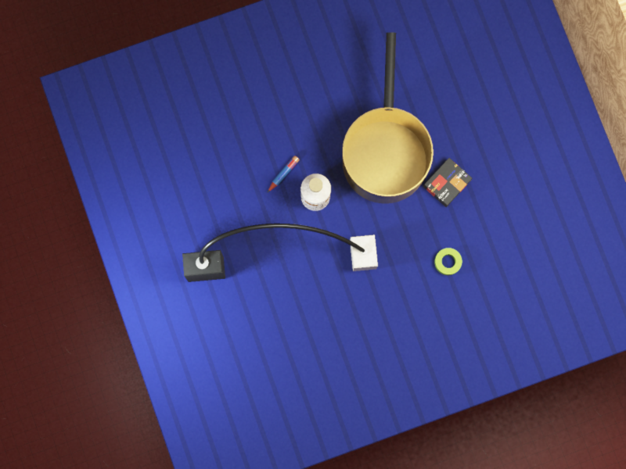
* **breadth of the box:** 0.1 m.
* **the pot distance to camera:** 3.2 m.
* **measured depth of the marker:** 3.2 m.
